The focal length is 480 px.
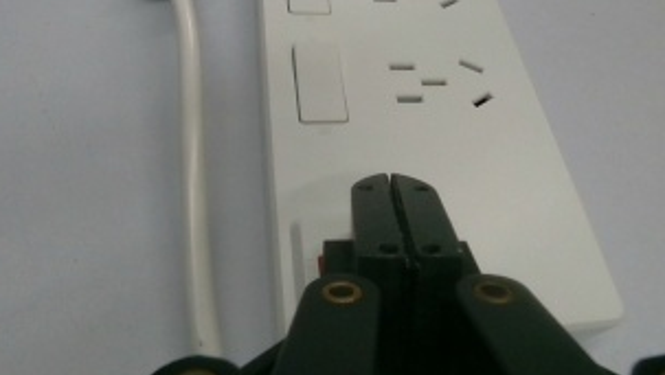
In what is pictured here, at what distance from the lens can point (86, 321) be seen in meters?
0.122

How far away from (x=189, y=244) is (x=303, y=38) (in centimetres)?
7.2

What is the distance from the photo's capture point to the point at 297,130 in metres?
0.131

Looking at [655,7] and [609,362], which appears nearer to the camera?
[609,362]

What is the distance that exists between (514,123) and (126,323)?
0.122 meters

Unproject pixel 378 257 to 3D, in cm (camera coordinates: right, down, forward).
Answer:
(0.8, 1.1, 7.8)

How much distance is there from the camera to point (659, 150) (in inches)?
6.94

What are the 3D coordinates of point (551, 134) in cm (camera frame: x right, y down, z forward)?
(6.5, -1.6, 14.0)

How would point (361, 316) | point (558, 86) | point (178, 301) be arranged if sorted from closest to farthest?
1. point (361, 316)
2. point (178, 301)
3. point (558, 86)

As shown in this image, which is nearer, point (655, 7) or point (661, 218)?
point (661, 218)

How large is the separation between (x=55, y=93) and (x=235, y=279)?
3.50 inches

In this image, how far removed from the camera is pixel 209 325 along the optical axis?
117 millimetres

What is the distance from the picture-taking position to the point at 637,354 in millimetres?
135

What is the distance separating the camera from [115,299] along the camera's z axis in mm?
126

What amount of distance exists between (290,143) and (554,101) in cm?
11.3

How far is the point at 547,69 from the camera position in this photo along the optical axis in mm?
192

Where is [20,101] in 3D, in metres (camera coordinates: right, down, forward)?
(-0.100, -0.028, 0.154)

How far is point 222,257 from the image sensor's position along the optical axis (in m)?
0.135

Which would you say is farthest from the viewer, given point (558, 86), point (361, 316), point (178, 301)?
point (558, 86)

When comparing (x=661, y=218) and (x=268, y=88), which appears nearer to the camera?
(x=268, y=88)

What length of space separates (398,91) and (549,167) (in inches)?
1.91

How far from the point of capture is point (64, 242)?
0.132 metres

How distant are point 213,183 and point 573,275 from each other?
104mm
